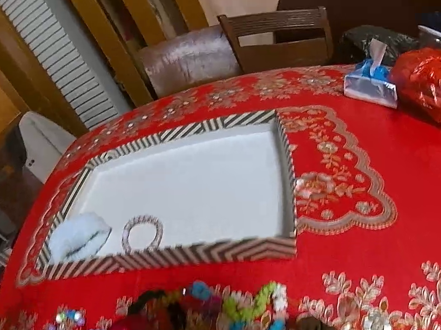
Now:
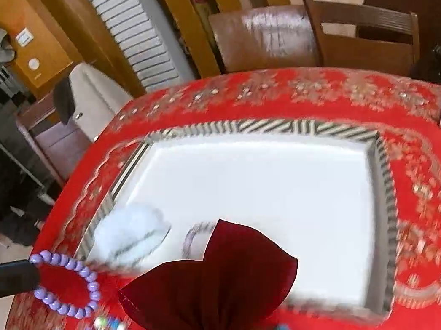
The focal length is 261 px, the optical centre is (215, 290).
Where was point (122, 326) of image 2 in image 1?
[78, 314]
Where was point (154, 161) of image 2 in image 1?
[96, 183]
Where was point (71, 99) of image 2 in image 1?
[23, 147]
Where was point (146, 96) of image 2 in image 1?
[88, 133]
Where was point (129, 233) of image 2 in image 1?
[76, 236]
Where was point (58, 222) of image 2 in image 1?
[20, 252]
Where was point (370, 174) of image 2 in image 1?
[275, 146]
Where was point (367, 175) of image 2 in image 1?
[272, 148]
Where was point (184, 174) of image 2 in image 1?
[120, 187]
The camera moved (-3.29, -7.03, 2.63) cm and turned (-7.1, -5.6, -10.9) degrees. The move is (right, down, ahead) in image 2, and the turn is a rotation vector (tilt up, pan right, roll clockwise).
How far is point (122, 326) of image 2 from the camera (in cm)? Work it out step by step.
Match in image 1: (78, 314)
Lens distortion: too large to triangulate
Depth ≈ 25.3 cm
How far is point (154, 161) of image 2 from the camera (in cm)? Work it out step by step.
Match in image 1: (96, 183)
Lens distortion: too large to triangulate
Depth ≈ 35.3 cm
